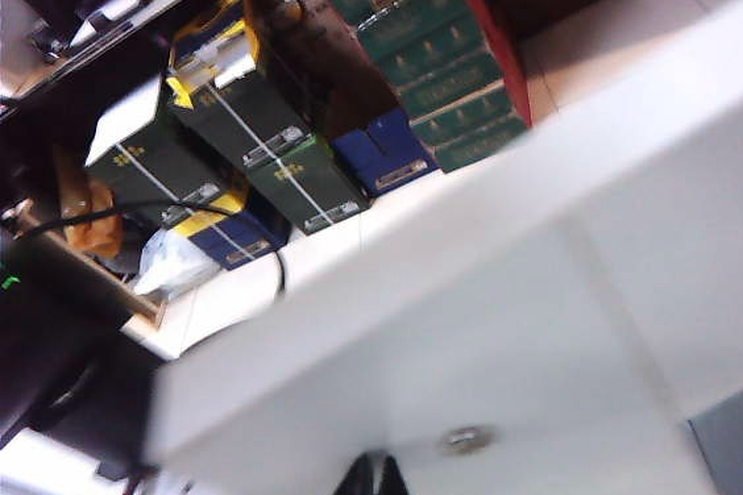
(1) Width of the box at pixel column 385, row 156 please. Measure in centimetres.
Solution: 16.6
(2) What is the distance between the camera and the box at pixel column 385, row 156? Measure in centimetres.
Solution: 131.7
